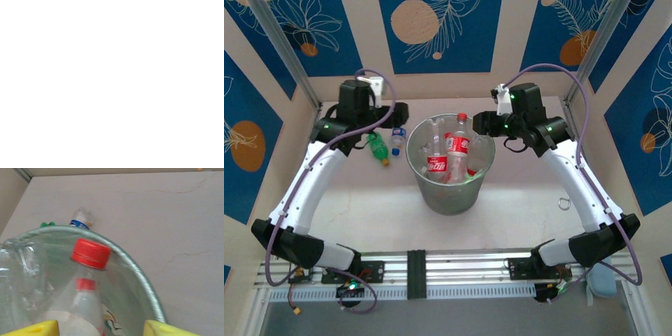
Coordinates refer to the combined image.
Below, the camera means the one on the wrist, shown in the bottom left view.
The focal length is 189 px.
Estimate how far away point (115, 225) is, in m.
0.516
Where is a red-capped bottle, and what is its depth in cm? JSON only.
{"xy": [90, 254], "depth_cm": 14.4}
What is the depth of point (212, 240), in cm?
39.7
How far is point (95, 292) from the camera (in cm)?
15.9
